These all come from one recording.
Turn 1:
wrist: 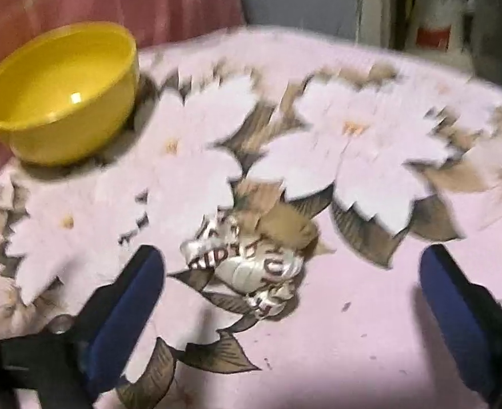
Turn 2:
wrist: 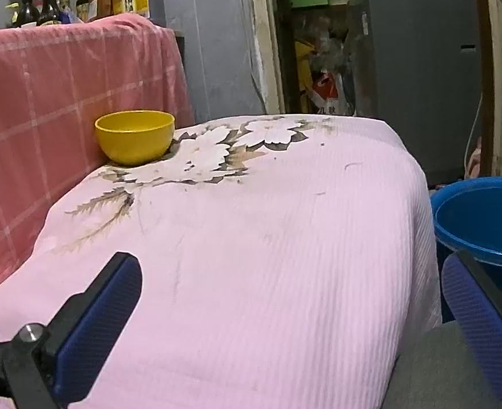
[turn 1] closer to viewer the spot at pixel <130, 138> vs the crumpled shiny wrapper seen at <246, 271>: crumpled shiny wrapper seen at <246, 271>
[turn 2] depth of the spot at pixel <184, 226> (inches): 13.2
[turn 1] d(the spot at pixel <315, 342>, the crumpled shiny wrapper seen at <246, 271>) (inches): 1.6
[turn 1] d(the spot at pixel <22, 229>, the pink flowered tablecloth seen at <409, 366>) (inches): 9.4
